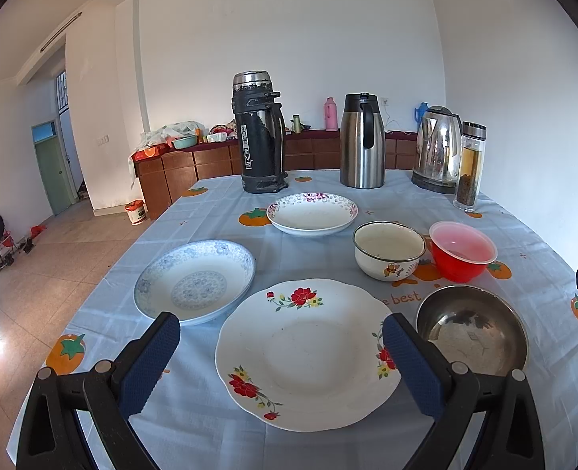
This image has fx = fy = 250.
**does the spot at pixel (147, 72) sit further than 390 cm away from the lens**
Nope.

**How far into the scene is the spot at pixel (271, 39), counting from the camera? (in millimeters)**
1992

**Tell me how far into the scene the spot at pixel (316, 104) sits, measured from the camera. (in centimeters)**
233.9

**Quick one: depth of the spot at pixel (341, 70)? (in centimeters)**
212.3

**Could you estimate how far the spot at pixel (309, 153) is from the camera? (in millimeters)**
2201

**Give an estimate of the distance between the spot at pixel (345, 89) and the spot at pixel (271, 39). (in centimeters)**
97.3

